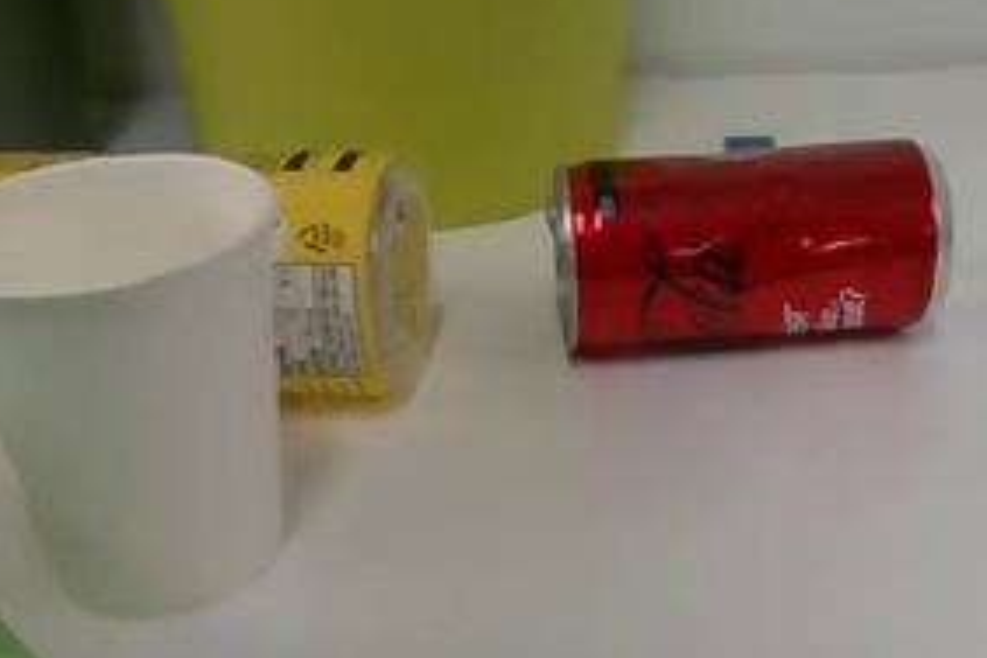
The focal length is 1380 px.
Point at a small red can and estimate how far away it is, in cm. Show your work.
Location: (880, 236)
Endpoints: (557, 262), (948, 232)
Apparent size = √((948 − 557)² + (262 − 232)²) = 392 px
True size ≈ 10.5 cm
Distance = focal length × true size ÷ apparent size = 1380 × 10.5 ÷ 392 = 37.0 cm
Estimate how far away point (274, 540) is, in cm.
31.2
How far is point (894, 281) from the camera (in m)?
0.371
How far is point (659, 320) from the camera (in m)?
0.372
